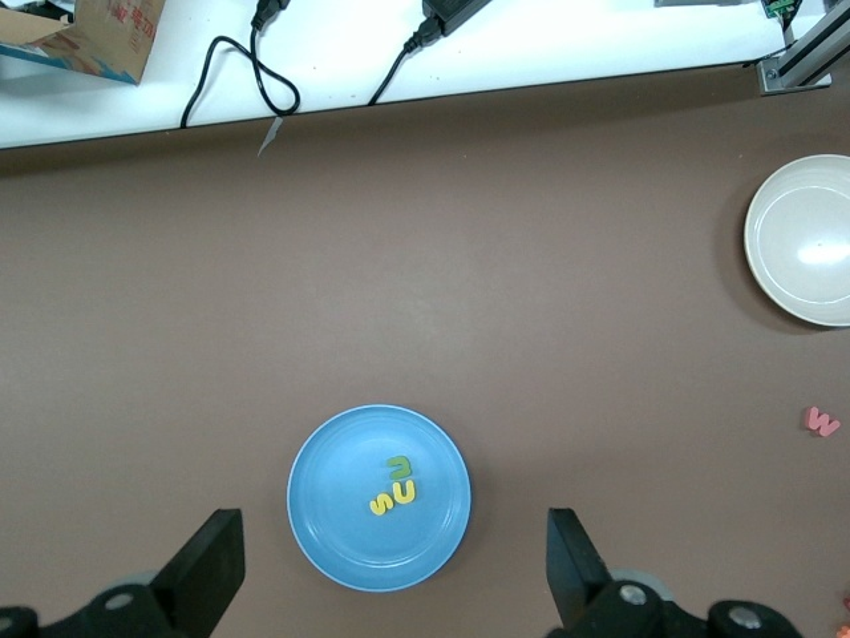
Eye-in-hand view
Determine whether the blue plate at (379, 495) is positioned to the right of the gripper in the frame. Answer yes or no.
no
How far must you still advance to be level with the blue plate?
39.3 cm
